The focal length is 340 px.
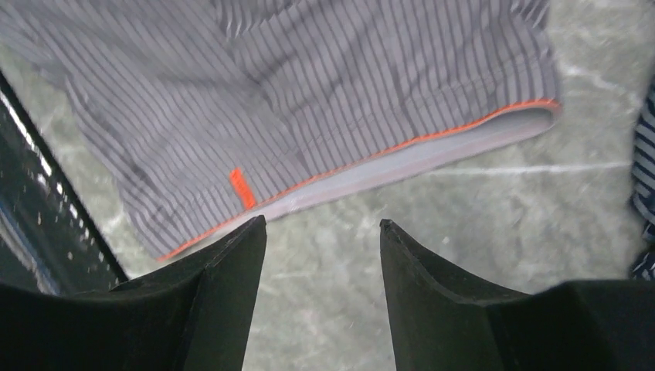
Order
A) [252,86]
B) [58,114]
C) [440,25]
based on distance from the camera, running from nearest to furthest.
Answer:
[440,25]
[252,86]
[58,114]

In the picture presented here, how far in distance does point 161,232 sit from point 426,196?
0.207 metres

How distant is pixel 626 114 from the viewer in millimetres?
198

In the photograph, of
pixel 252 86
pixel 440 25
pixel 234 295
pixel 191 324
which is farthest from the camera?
pixel 252 86

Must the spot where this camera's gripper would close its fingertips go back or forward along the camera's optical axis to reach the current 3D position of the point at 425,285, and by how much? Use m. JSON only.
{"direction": "back", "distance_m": 0.073}

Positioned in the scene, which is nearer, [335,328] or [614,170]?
[614,170]

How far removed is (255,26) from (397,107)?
0.107 metres

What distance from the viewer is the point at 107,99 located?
24.6 centimetres

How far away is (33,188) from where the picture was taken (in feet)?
0.897

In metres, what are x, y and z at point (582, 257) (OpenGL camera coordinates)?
(0.166, -0.049, -0.221)

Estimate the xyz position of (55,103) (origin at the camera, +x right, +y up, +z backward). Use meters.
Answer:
(-0.213, 0.061, -0.254)

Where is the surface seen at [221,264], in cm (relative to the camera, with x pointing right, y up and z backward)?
(-3.1, -2.2, -9.3)

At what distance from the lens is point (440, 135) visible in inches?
8.45

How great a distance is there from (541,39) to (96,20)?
29.3 centimetres

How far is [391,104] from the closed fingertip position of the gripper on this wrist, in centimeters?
10.7

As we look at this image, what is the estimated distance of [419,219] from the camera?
0.760 feet

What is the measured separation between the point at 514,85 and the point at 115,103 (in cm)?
27.6

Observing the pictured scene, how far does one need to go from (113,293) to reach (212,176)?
0.610ft

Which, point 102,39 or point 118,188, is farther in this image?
point 118,188

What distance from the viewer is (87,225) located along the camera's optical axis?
0.904 feet

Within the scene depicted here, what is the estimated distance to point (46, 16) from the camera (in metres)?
0.239

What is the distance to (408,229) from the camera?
235 mm

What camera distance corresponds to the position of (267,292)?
0.865ft

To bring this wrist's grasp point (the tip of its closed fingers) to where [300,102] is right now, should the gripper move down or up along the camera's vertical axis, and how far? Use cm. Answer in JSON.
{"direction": "up", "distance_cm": 7.3}

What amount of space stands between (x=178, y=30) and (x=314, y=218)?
0.160 m

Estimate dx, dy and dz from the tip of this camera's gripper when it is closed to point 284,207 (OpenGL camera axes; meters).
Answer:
(-0.030, 0.002, -0.095)
